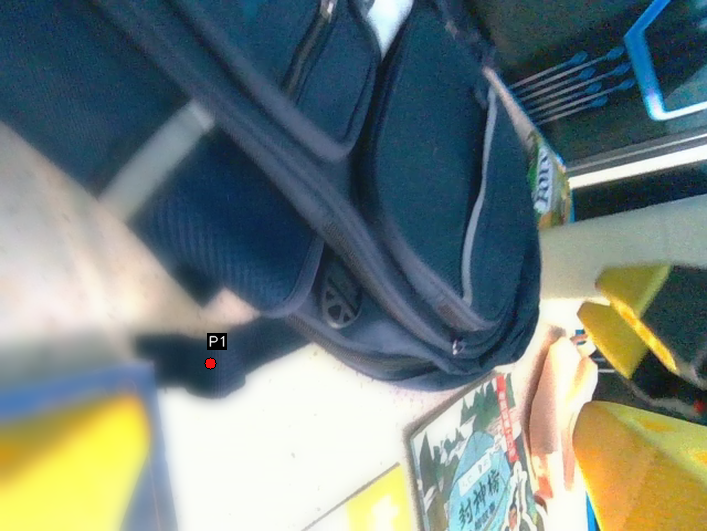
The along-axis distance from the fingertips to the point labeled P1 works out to 66mm.
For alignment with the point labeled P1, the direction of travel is left.
